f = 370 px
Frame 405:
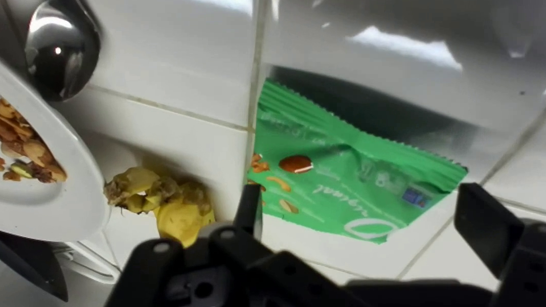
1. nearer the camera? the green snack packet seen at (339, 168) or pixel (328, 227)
green snack packet seen at (339, 168)
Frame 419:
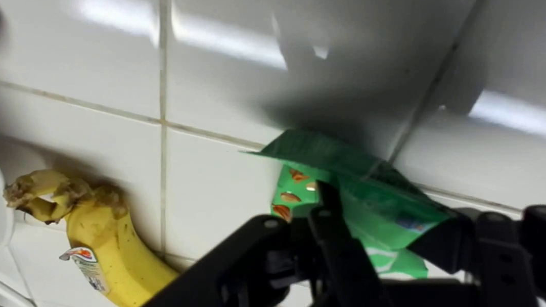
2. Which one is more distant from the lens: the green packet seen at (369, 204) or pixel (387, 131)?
pixel (387, 131)
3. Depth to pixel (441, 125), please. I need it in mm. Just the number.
158
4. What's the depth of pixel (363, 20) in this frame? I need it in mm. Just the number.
135
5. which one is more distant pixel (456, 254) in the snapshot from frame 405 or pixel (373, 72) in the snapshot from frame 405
pixel (456, 254) in the snapshot from frame 405
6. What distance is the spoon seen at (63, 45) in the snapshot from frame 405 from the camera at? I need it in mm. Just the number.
158
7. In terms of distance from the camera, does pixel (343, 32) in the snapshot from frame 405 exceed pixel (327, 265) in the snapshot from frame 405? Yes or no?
No.
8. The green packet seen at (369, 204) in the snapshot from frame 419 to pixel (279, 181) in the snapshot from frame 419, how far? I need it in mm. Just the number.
60
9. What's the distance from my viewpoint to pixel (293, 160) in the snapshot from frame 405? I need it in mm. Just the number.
155
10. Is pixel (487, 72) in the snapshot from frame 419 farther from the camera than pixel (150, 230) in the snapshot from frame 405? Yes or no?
No.
